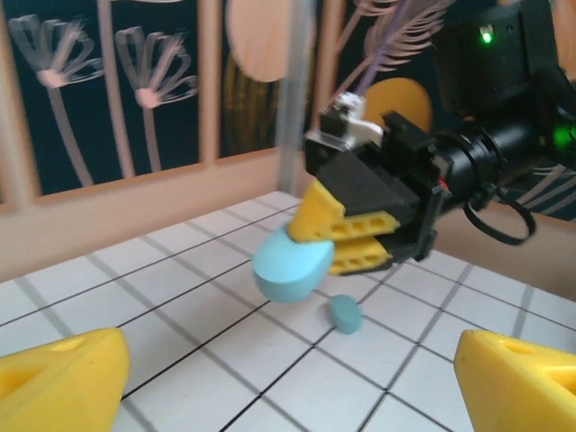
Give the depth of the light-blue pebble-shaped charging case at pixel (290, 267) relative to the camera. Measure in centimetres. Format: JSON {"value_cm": 20.7}
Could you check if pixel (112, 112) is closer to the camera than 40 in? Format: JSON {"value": true}
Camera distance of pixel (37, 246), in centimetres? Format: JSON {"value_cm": 54.3}
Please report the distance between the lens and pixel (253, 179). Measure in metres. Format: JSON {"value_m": 0.900}
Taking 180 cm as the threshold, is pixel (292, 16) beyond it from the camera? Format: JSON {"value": false}
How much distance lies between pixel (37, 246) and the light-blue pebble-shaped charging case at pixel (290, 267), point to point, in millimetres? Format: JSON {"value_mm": 512}
